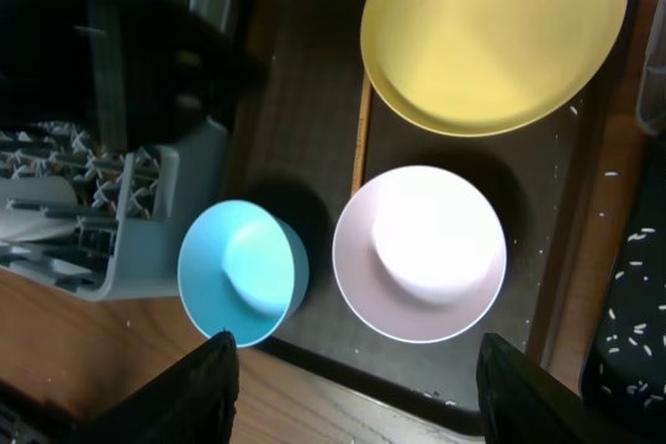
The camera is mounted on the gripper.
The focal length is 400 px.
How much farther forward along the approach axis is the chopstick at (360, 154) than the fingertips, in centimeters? 26.2
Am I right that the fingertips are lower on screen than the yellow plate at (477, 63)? yes
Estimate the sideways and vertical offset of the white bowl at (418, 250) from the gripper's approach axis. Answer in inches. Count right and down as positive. 1.9, 3.1
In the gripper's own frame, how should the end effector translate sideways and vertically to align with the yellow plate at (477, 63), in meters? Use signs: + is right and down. 0.094, -0.054
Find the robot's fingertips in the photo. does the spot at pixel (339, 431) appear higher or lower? lower
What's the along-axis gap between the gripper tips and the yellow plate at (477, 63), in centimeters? 25.8
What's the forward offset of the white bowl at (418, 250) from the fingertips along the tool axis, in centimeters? 20.0
